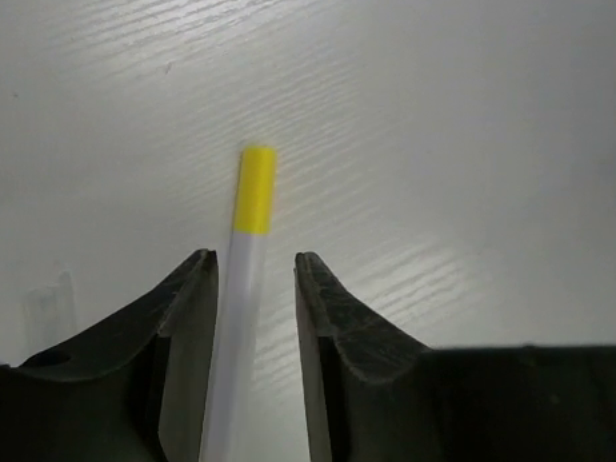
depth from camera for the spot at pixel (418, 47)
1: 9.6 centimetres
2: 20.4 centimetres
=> 2: 20.4 centimetres
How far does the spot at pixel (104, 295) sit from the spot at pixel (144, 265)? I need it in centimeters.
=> 1.7 centimetres
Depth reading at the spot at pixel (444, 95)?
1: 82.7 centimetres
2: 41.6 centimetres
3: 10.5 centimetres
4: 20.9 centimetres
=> 4: 20.9 centimetres
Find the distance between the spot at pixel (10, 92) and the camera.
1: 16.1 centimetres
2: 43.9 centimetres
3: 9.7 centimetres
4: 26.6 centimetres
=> 1: 16.1 centimetres
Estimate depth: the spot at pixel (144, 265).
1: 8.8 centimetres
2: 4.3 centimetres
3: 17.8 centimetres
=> 3: 17.8 centimetres
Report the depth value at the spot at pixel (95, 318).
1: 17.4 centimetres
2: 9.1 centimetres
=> 1: 17.4 centimetres
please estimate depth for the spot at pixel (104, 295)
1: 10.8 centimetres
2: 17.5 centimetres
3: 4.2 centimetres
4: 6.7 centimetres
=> 2: 17.5 centimetres
